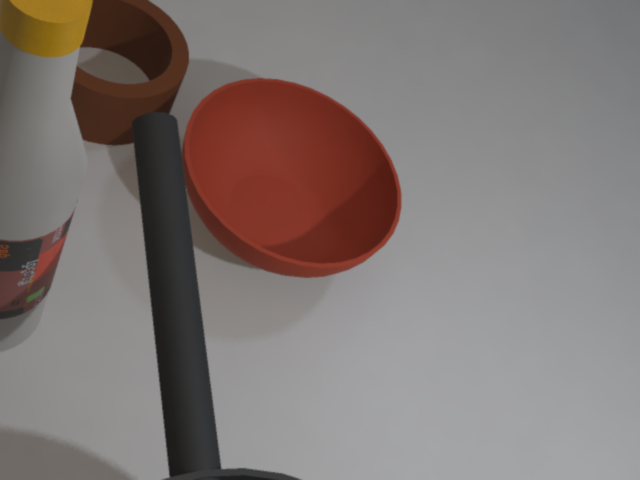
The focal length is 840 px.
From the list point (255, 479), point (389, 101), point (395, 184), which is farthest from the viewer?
point (389, 101)

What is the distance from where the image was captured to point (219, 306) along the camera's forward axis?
52.4 cm

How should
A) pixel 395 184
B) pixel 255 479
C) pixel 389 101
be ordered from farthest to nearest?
pixel 389 101
pixel 395 184
pixel 255 479

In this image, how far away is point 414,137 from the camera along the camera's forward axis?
27.02 inches

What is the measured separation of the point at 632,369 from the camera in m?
0.642

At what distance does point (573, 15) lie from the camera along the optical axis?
898 millimetres

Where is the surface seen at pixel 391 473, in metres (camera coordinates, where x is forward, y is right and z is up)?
(0.510, 0.044, -0.142)

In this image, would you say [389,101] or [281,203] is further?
[389,101]

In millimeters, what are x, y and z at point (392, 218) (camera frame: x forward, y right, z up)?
(555, 48, 14)

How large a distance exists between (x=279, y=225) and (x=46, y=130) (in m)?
0.260

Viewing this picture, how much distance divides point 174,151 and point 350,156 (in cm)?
22.6

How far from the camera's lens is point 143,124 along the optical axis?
1.292ft

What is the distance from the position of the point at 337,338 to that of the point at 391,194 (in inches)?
4.15

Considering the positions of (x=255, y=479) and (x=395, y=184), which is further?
(x=395, y=184)

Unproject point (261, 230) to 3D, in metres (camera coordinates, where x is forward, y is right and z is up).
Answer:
(0.565, -0.040, 0.006)

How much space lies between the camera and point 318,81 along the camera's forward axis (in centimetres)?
67.6

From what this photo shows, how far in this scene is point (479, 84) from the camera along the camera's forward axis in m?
0.762

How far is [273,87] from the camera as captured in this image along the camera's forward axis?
57.9 centimetres

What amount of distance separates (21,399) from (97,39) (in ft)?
0.889

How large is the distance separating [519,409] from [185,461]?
304mm

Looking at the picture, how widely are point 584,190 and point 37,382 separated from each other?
496mm

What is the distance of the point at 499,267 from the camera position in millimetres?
644

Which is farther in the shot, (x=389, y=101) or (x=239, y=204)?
(x=389, y=101)
